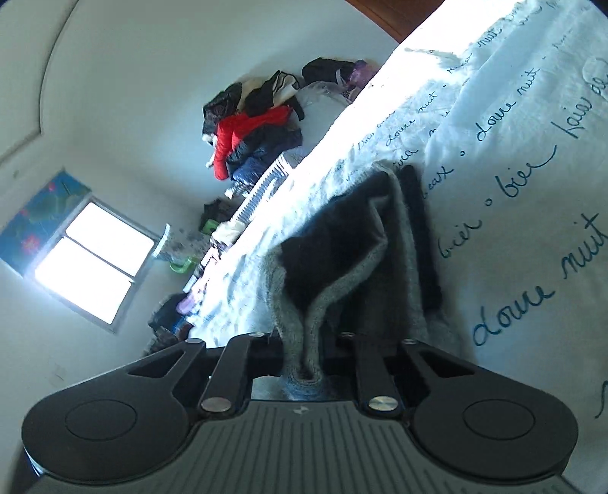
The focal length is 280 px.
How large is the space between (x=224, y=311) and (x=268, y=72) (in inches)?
82.78

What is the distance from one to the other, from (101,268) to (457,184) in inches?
105.71

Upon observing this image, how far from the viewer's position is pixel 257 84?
192.2 cm

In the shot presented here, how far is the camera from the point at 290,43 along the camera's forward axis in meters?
1.79

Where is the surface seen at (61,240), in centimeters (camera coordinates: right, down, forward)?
(-218.6, -12.0, 191.9)

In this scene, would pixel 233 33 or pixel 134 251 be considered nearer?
pixel 233 33

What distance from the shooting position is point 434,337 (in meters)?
0.15

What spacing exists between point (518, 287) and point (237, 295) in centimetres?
51.6

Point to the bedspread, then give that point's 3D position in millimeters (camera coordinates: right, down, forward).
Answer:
(512, 171), at (144, -55, 147)

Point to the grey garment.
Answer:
[361,296]

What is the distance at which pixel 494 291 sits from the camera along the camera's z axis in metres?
0.13

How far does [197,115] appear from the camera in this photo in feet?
7.35

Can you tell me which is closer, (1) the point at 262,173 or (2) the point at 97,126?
(1) the point at 262,173

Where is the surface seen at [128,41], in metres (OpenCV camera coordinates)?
(-1.567, -1.933, 1.676)

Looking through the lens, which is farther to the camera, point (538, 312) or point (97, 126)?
point (97, 126)

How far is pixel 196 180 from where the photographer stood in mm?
2735

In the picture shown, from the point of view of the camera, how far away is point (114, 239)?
7.570ft

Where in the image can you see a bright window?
(95, 262)

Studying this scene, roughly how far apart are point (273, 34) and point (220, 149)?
1077 millimetres

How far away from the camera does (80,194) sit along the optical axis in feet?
7.28
